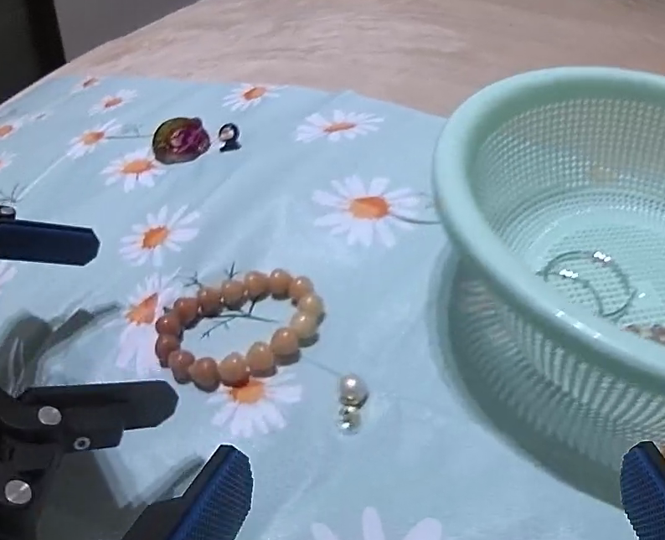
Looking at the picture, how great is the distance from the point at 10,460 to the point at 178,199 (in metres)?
0.239

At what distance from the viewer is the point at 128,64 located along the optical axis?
64.4 centimetres

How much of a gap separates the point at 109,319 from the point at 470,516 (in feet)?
0.625

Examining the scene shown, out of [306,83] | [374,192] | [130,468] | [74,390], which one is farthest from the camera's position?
[306,83]

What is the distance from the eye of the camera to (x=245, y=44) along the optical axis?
609 mm

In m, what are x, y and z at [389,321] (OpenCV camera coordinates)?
(0.026, 0.023, 0.231)

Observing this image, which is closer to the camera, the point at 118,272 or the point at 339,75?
the point at 118,272

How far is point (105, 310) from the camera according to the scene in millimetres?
248

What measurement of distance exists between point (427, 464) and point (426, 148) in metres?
0.223

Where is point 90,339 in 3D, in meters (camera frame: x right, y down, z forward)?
(-0.122, 0.031, 0.236)

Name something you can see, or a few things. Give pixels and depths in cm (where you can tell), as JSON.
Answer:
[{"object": "pearl earring", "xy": [353, 400], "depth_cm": 19.7}, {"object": "iridescent brooch", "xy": [178, 138], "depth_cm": 37.6}, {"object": "small dark ring", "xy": [229, 136]}, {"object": "thin chain", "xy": [579, 279]}]

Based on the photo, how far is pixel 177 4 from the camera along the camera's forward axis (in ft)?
6.732

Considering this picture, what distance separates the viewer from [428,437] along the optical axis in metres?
0.183

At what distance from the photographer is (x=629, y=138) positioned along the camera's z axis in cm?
25.4

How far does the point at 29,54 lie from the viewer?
1514 millimetres

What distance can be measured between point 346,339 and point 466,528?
3.90 inches

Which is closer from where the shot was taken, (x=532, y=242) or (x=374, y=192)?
(x=532, y=242)

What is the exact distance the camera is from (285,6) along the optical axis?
798 millimetres
